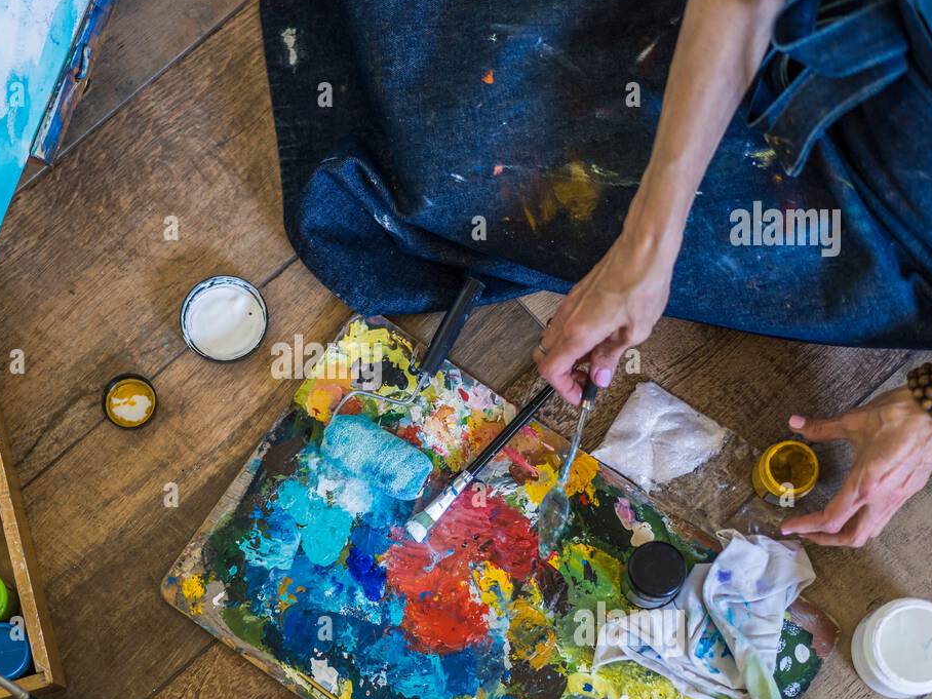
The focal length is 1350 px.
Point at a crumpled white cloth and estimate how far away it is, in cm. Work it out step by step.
Pixel: (721, 629)
Edge pixels: (669, 680), (803, 551)
Size in the image = √((803 − 669)² + (680 − 551)²) = 186 px
Physical size ≈ 11.5 cm
Distance = focal length × physical size / size in the image = 1350 × 11.5 / 186 = 83.5 cm
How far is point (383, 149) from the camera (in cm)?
86.5
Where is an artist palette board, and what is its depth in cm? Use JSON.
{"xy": [456, 595], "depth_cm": 85.0}
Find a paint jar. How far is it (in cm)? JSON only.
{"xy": [907, 648], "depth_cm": 84.0}
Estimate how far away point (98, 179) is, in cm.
90.8
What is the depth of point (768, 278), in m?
0.811
